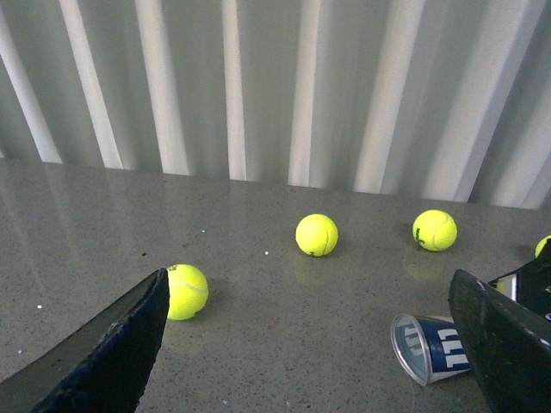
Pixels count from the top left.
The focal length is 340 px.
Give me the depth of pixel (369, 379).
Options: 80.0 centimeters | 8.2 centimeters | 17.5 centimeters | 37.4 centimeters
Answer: 37.4 centimeters
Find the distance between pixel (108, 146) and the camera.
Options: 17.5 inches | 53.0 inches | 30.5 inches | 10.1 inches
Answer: 30.5 inches
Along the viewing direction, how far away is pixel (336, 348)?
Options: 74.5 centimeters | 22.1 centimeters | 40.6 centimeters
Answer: 40.6 centimeters
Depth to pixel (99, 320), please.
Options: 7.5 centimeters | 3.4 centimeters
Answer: 7.5 centimeters
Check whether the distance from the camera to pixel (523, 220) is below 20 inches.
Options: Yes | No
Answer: No
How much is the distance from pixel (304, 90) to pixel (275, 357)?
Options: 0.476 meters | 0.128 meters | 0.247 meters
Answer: 0.476 meters
